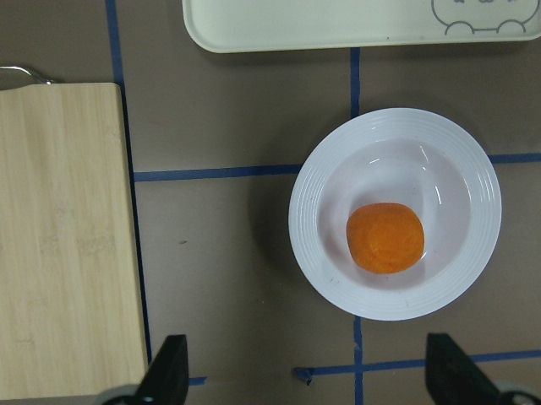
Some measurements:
1. please estimate depth for the spot at <522, 186>
[centimeters] No need to be exact.
44 centimeters
2. Please tell me the depth of the spot at <176, 307> as seen from the camera. [centimeters] No need to be exact.
43 centimeters
3. What distance is the spot at <119, 40> from the camera at? [centimeters] No need to be exact.
39 centimeters
4. Determine whether the spot at <450, 16> is located at a distance greater than 19 centimeters from the camera. (yes/no)
yes
5. The spot at <450, 16> to the spot at <279, 55>, how far? [centimeters] No need to be exact.
18 centimeters
6. Say the depth of the spot at <458, 18>. [centimeters] No need to be exact.
40 centimeters
